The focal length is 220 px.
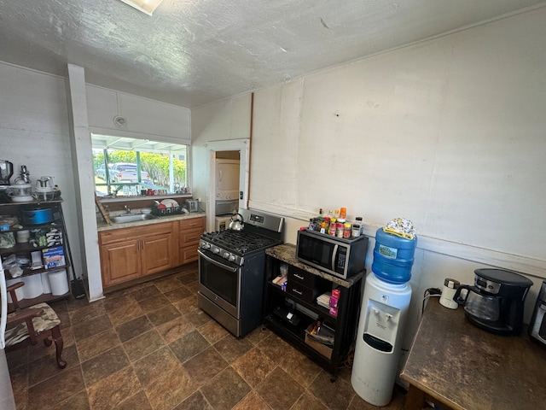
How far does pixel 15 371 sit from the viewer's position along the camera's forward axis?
1.67m

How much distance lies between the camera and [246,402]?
1544mm

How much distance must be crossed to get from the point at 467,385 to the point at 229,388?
4.96 feet

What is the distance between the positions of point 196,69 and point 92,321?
2.78 m

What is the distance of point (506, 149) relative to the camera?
1290 millimetres

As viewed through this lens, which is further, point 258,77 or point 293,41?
point 258,77

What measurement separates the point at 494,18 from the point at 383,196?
1.20 metres

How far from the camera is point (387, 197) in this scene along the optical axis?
1745 mm

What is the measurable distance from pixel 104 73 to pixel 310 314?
3381 millimetres

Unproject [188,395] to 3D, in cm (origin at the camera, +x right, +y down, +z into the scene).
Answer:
(-61, 138, 157)

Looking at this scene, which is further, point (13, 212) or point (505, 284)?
point (13, 212)

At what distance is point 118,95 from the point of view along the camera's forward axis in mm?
2904

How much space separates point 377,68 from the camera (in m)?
1.72

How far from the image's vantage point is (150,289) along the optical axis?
9.46ft

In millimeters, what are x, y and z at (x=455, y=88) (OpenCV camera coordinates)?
(1195, -764, 1418)

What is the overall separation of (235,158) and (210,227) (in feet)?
4.17

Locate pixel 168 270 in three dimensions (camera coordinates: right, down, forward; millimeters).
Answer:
(-1569, 980, 3246)

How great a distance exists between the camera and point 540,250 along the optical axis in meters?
1.23

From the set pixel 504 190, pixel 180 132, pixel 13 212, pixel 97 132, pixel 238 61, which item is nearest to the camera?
pixel 504 190

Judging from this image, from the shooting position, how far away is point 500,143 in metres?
1.30

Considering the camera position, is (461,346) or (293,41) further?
(293,41)

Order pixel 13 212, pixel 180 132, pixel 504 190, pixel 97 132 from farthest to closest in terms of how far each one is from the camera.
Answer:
1. pixel 180 132
2. pixel 97 132
3. pixel 13 212
4. pixel 504 190

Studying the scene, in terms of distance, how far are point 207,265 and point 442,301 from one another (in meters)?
2.03
